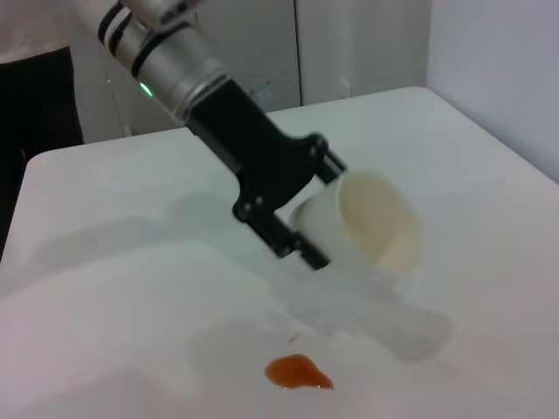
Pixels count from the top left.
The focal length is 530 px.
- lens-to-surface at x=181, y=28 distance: 35.9 centimeters.
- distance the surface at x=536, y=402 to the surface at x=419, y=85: 65.3 centimeters.
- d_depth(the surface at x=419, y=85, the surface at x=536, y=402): 53.9 centimeters.
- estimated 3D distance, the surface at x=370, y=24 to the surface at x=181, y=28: 81.2 centimeters.
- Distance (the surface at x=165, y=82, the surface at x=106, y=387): 24.5 centimeters.
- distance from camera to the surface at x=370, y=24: 108.9 centimeters.
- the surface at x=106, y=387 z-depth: 42.5 centimeters.
